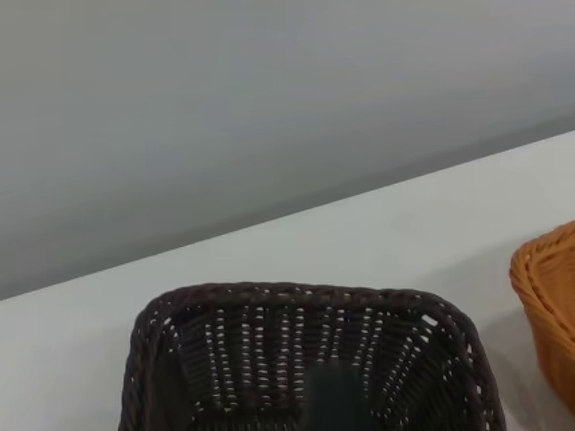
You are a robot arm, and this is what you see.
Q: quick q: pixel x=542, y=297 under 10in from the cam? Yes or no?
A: No
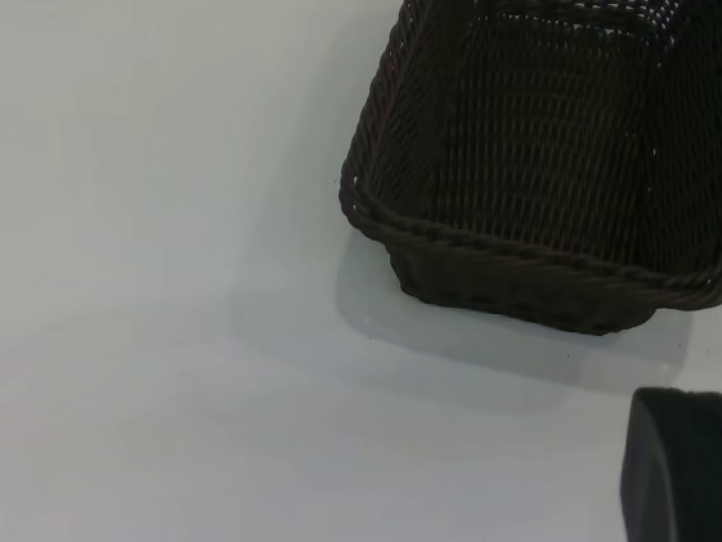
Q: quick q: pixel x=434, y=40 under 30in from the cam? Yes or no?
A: Yes
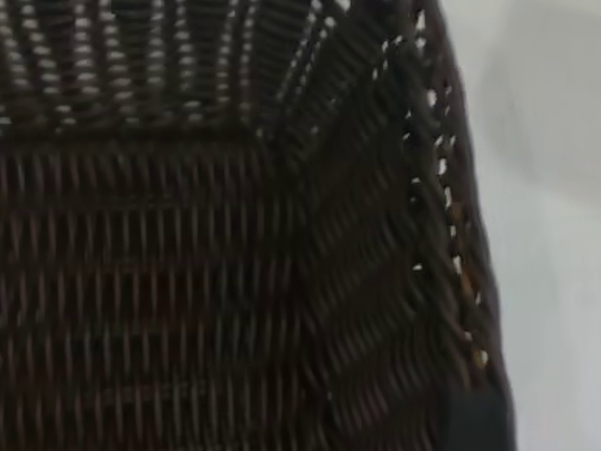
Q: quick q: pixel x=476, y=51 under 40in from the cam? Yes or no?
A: Yes
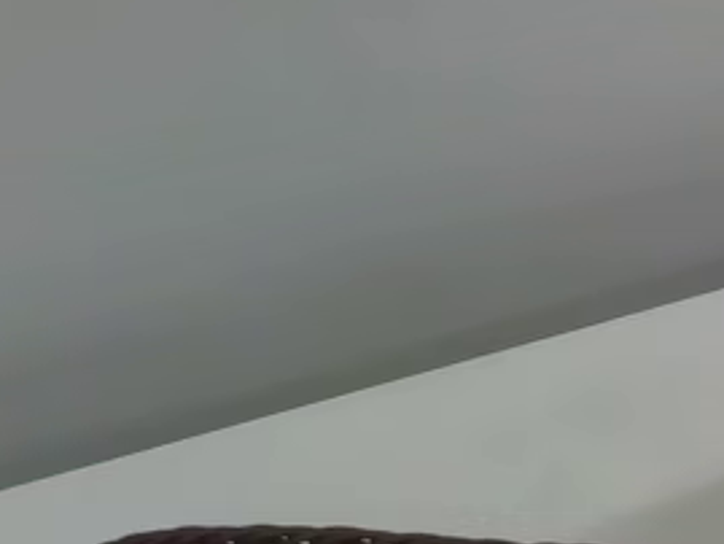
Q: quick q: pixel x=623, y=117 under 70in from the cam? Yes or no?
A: Yes
